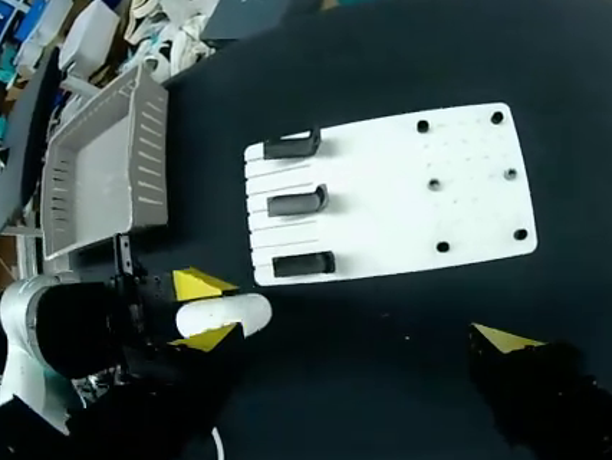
Query: How far are the surface at (466, 344) and the surface at (332, 442) from each other in cm? Just the number.
Result: 20
Query: Next: depth of the surface at (296, 5) minus depth of the surface at (332, 442). Report lengths in cm. Just the number.
Result: 22
Query: Estimate the distance between the camera and the surface at (372, 125). Report lengths in cm. Just the number.
Result: 29
Query: Of the surface at (300, 338) and the surface at (466, 344), which one is farther from the camera?
Result: surface at (300, 338)
